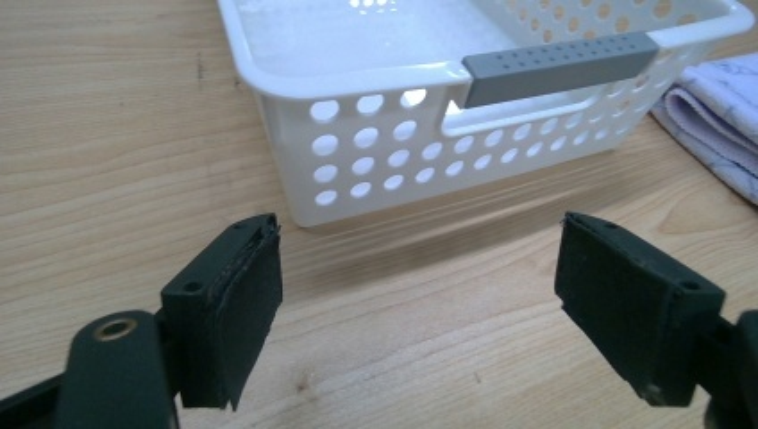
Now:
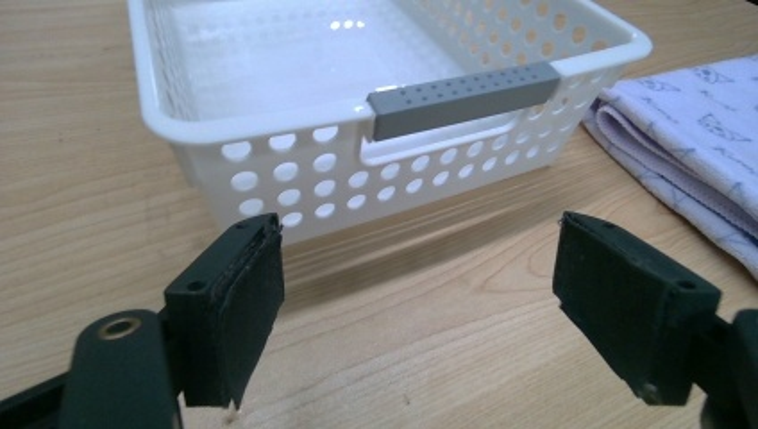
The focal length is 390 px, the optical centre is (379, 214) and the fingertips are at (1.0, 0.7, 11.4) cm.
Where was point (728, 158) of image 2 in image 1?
out of view
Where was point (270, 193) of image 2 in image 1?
[346, 160]
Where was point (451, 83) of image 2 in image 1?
[547, 49]
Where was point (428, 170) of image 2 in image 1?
[499, 146]
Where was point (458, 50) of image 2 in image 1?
[517, 28]
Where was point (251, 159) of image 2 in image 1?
[335, 122]
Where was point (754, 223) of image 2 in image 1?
out of view
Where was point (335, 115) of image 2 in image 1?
[428, 77]
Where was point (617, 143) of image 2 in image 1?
[687, 129]
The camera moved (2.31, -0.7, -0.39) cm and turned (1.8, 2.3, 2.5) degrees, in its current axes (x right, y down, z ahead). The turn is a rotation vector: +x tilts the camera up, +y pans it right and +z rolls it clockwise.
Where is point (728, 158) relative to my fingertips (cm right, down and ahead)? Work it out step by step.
In image 1: out of view, so can't triangulate
Estimated depth ≈ 21.0 cm
Right of the camera ≈ 19.0 cm
Down from the camera ≈ -3.1 cm
Offset = (right, down, depth) − fingertips = (19.0, -3.1, 21.0) − (1.0, 0.7, 11.4) = (18.0, -3.8, 9.6) cm
Between the fingers? no
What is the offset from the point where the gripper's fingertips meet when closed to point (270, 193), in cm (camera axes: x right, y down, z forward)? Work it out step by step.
In image 1: (346, 160)
Lens distortion: small
With the camera's turn undone = (346, 160) rotated by (-1.8, -2.3, -2.5) degrees = (328, 174)
Disparity in x = 328 − 270 = 58 px
Pixels from centre = 328 − 379 = -51 px
Depth = (focal length × move right − pixels from centre × move ahead) ÷ disparity = (390 × 2.31 − (-51) × (-0.39)) ÷ 58 = (900.9 − 19.89) ÷ 58 = 881.01 ÷ 58 = 15.2 cm
Right of the camera = (x − centre x) × depth ÷ focal length = (270 − 379) × 15.2 ÷ 390 = -4.2 cm
Down from the camera = (y − centre y) × depth ÷ focal length = (193 − 214) × 15.2 ÷ 390 = -0.8 cm
Offset = (right, down, depth) − fingertips = (-4.2, -0.8, 15.2) − (1.0, 0.7, 11.4) = (-5.2, -1.5, 3.8) cm
Between the fingers? no
